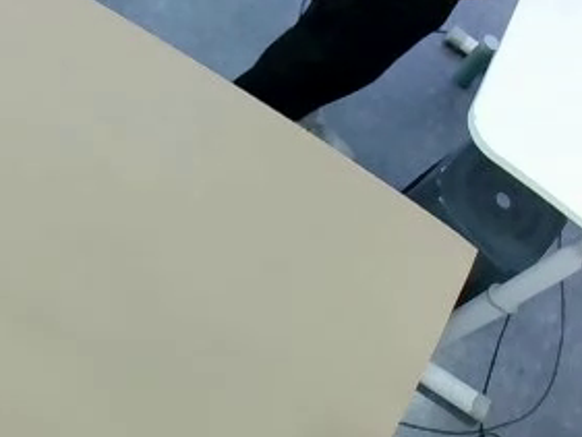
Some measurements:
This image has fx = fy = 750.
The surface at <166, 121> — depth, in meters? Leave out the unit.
0.782
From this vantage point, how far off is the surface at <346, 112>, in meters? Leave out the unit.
1.981
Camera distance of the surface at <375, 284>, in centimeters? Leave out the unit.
78.2
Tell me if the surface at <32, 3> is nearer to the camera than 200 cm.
yes
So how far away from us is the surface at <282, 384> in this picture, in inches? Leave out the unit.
27.8
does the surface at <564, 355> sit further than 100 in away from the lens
no
